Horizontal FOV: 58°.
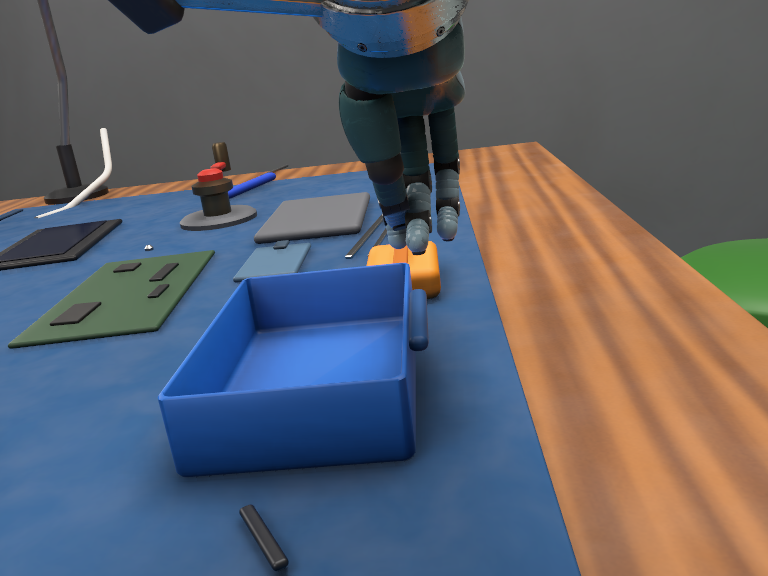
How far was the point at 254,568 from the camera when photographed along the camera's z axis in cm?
27.4

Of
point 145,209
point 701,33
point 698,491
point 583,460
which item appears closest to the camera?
point 698,491

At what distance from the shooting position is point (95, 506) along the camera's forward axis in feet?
1.072

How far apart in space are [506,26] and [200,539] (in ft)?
5.261

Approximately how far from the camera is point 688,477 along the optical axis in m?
0.300

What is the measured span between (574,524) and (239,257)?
51.2 cm

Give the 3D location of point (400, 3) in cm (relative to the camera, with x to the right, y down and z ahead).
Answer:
(0.6, -10.0, 24.3)

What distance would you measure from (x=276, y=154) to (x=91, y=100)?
0.490 metres

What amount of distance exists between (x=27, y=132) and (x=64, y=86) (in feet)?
2.393

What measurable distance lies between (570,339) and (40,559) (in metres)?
0.318

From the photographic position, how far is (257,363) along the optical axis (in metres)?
0.453

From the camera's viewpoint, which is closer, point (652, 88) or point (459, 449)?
point (459, 449)

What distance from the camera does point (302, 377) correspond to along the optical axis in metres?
0.425

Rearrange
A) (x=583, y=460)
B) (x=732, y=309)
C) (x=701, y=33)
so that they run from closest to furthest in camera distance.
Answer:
1. (x=583, y=460)
2. (x=732, y=309)
3. (x=701, y=33)

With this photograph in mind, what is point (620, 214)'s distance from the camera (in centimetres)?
71.5

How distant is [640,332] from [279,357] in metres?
0.236

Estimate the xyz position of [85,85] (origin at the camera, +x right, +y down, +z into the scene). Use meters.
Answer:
(-0.762, -0.517, 1.756)

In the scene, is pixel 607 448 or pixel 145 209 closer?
pixel 607 448

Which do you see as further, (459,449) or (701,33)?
(701,33)

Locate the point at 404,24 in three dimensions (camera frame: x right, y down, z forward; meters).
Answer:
(0.007, -0.094, 0.247)

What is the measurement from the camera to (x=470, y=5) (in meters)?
1.654

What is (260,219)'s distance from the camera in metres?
0.882

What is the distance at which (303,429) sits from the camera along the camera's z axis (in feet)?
1.071
